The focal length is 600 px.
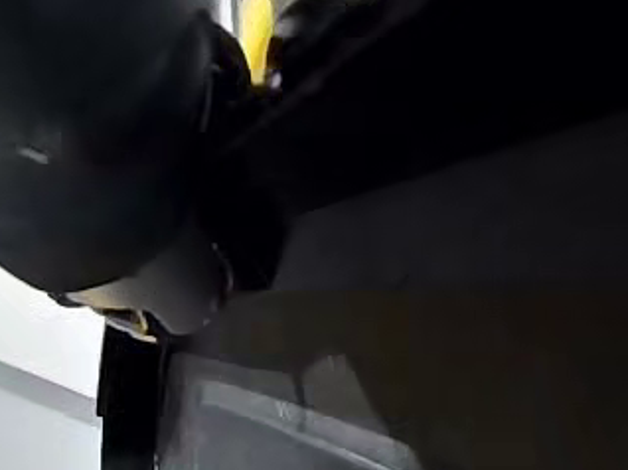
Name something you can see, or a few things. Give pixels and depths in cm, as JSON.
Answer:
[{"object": "dark shell", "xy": [540, 216], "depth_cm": 6.7}]

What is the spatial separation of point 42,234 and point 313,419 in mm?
62

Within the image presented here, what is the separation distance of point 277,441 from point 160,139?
7.7 cm

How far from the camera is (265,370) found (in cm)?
12.7

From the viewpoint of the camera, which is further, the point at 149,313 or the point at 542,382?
the point at 149,313

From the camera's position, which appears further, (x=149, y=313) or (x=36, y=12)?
(x=149, y=313)

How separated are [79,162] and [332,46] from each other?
3.2cm

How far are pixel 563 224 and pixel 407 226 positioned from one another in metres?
0.023

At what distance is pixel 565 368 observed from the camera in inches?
2.59

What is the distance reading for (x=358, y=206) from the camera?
9.1 cm

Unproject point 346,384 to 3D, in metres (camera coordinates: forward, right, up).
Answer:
(0.102, 0.005, -0.025)

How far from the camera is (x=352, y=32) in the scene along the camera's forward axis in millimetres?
64

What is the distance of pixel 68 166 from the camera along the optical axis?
6.7 centimetres

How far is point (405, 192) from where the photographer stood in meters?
0.083

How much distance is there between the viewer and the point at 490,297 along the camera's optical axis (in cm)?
7.4

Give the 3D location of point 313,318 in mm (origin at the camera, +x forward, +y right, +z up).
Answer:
(108, 0, -15)

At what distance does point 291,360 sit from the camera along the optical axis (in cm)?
11.7

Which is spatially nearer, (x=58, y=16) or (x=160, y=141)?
(x=58, y=16)
